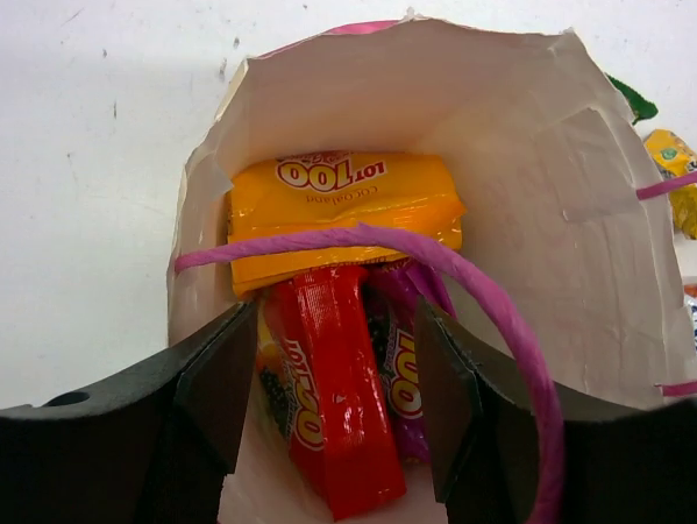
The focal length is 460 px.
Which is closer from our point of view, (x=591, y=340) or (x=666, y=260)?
(x=666, y=260)

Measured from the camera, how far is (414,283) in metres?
0.262

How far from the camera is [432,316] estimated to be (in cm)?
12.7

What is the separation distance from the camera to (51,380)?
0.353 metres

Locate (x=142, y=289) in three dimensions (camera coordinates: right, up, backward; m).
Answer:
(-0.166, -0.022, -0.367)

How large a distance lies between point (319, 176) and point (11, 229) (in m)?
0.263

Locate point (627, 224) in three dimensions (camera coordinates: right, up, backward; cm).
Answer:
(12.3, 1.7, -19.6)

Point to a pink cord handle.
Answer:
[489,304]

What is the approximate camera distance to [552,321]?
0.775 feet

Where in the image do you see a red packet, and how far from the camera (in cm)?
(332, 413), 23.6 cm

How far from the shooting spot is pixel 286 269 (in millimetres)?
239

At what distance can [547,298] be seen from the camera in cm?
23.9

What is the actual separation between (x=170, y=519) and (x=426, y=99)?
19.7 centimetres

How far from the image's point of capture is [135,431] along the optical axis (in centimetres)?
6.9

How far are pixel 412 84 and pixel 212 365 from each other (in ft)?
0.504

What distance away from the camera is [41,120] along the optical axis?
362 millimetres

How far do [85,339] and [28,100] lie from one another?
195 mm

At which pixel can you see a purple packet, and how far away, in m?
(399, 369), 0.272 m

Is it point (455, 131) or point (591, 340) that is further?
point (455, 131)

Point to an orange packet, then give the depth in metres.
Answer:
[343, 205], 0.258 metres

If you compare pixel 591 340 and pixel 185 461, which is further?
pixel 591 340
